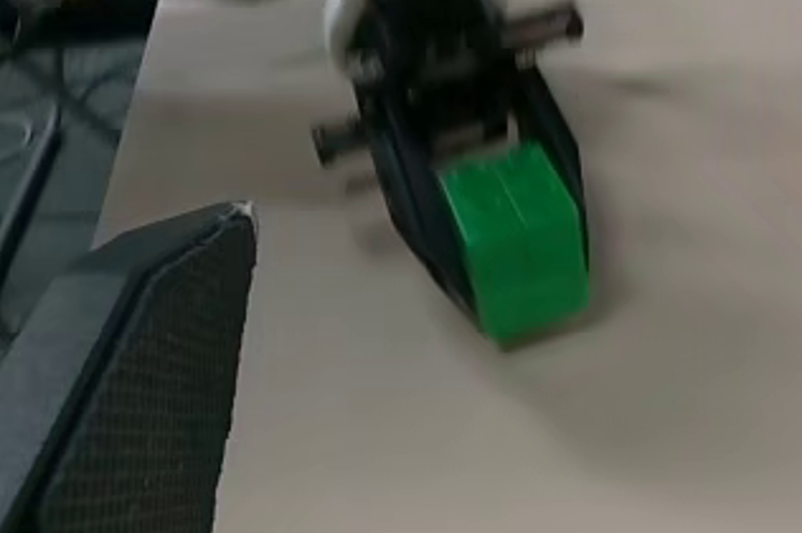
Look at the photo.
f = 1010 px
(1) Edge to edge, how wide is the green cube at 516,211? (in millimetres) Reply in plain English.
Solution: To fit around the green cube at 516,211, the fingers should spread 32 mm.
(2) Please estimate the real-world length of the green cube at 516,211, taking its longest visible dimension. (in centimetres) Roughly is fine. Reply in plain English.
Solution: End to end, the green cube at 516,211 spans about 5 cm.
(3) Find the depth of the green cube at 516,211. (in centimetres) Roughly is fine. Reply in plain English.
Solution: Looking through the camera, the green cube at 516,211 is about 27 cm away.
